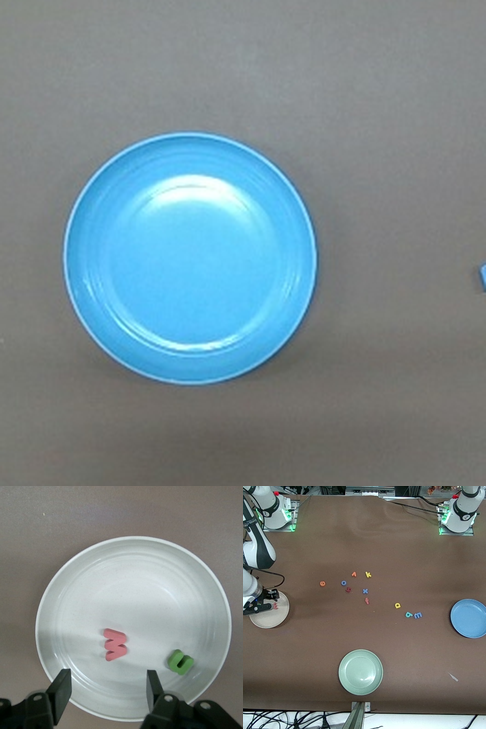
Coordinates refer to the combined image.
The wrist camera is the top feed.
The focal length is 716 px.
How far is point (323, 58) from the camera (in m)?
0.562
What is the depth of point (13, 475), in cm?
60.5
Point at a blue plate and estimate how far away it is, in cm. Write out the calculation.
Position in the image: (190, 258)
Opposite edges: (63, 258), (317, 258)
Span in pixels = 317 − 63 = 254 px
Real span ≈ 19.9 cm
Depth = focal length × real span ÷ span in pixels = 716 × 19.9 ÷ 254 = 56.1 cm
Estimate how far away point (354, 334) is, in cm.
58.8
